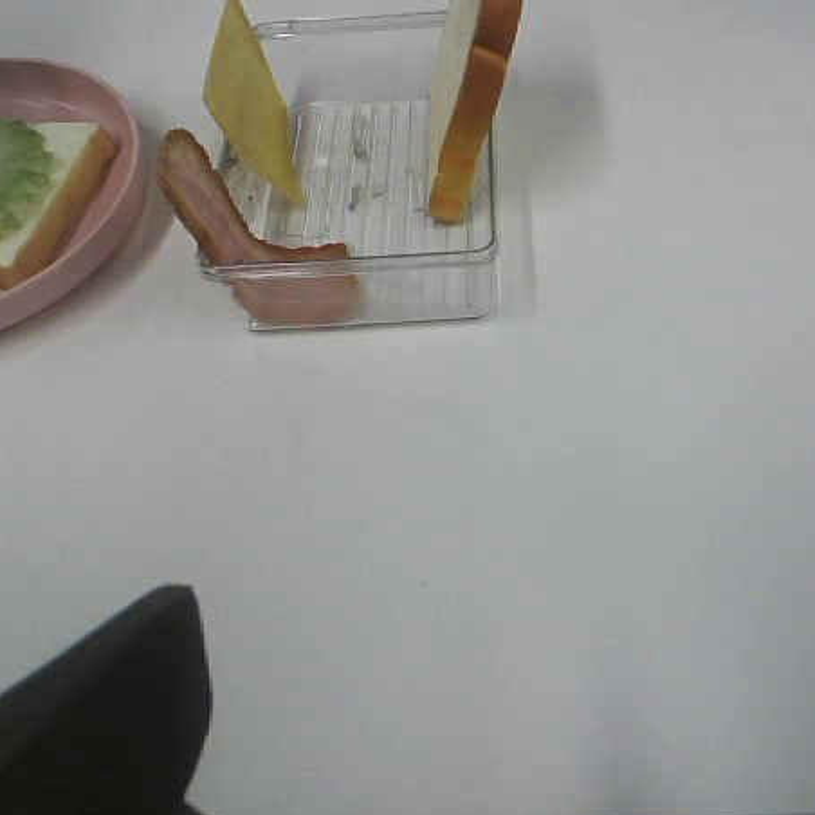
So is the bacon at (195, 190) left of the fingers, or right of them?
Left
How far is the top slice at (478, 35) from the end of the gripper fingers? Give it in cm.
About 33.1 cm
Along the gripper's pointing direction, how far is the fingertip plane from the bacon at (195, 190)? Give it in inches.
About 11.8 in
